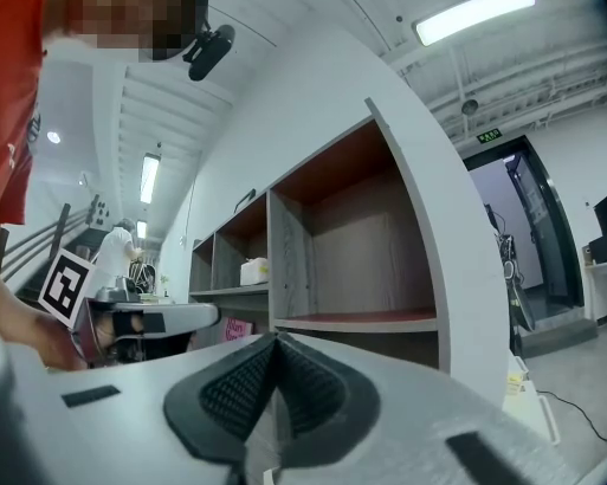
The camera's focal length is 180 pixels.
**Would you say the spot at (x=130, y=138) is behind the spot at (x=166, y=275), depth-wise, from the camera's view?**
no

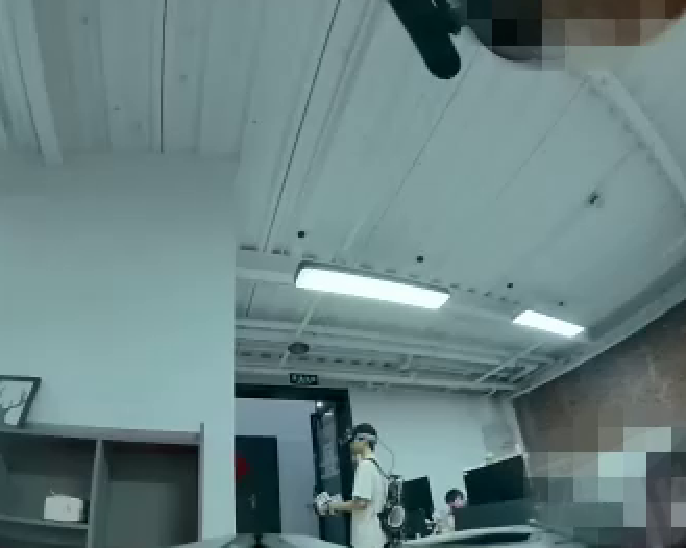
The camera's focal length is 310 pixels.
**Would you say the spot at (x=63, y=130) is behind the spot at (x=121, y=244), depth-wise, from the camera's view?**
yes

